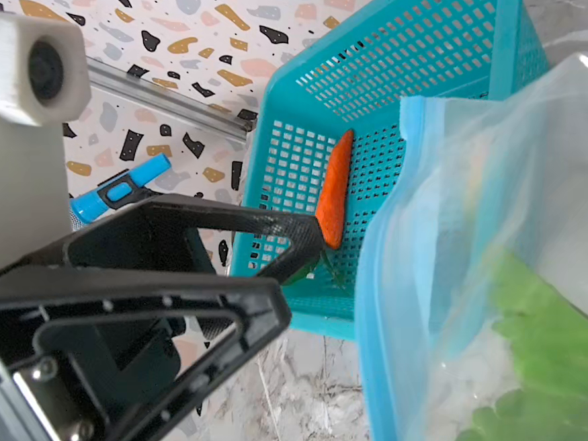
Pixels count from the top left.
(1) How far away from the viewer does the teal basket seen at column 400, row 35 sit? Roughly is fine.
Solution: 15 inches.
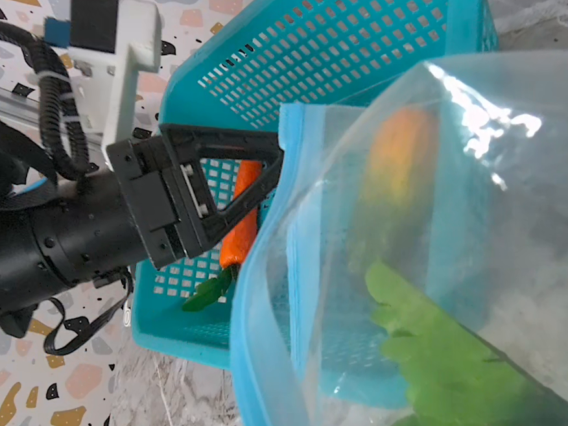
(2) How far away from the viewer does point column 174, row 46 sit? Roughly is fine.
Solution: 24 inches.
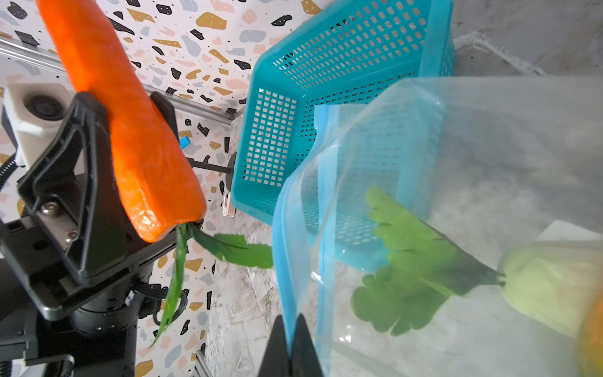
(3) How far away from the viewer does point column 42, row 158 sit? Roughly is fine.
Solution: 5 inches.
